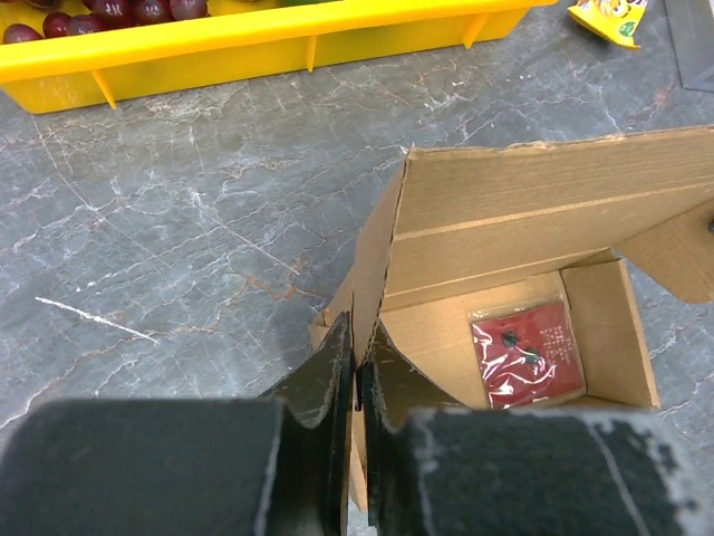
### What is the depth value of the spot at pixel (198, 60)? A rough figure will do.
25 cm

### Of the spot at pixel (597, 276) and the spot at pixel (546, 150), which is a longer way from the camera?
the spot at pixel (597, 276)

### Which object lies further away from the lens, the spot at pixel (567, 347) or the spot at pixel (596, 131)?
the spot at pixel (596, 131)

### checking depth order, the spot at pixel (169, 517) or the spot at pixel (589, 299) nearer the camera?
the spot at pixel (169, 517)

